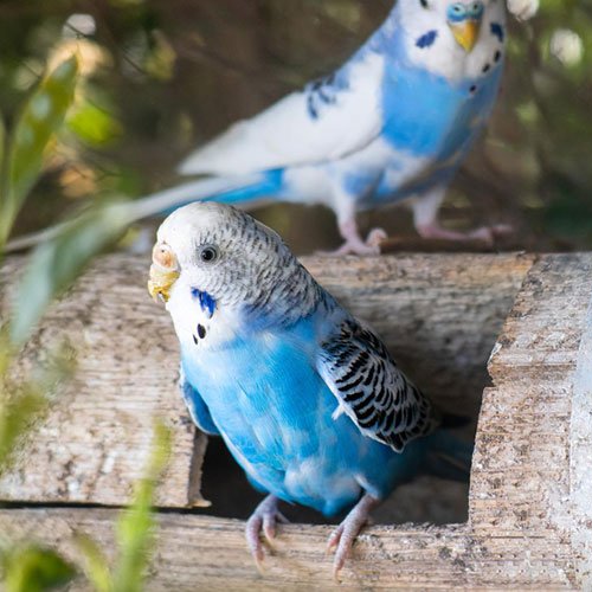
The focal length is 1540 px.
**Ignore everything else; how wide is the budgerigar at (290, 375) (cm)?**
5.5cm

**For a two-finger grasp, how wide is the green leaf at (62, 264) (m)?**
0.013m

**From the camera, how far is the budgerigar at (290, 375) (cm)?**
45.0cm

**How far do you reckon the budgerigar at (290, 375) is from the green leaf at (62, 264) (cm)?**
7.6cm

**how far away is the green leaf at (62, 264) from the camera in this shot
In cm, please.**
40.9cm

